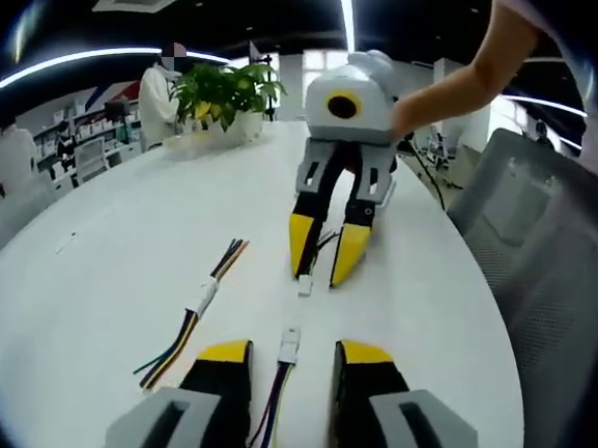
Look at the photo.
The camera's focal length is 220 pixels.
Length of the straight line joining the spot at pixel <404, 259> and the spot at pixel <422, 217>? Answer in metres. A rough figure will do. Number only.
0.11
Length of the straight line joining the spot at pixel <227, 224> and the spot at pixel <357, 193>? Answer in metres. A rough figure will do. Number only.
0.15
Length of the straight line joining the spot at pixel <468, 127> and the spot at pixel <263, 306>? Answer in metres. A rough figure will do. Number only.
4.10
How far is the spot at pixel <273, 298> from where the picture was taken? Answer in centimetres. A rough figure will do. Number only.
15
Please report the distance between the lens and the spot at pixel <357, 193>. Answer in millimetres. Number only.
171
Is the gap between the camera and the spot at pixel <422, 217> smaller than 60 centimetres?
yes
